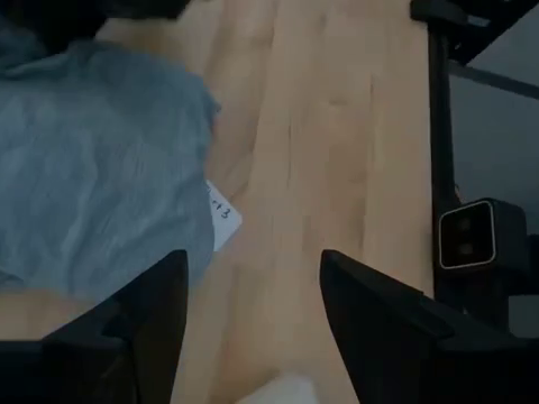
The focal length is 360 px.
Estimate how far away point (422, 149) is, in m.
0.317
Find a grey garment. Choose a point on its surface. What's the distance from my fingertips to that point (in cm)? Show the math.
Where the fingertips would meet: pixel (258, 269), depth ≈ 11.0 cm
Grey garment: pixel (35, 149), depth ≈ 21.2 cm
Ahead = object depth − fingertip depth = 21.2 − 11.0 = 10.2 cm
Right of the fingertips ≈ -12.1 cm
Down from the fingertips ≈ -5.2 cm
Straight-line distance = √(ahead² + right² + down²) = √(10.2² + (-12.1)² + (-5.2)²) = 16.7 cm
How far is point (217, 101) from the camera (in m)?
0.296
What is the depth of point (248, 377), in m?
0.231
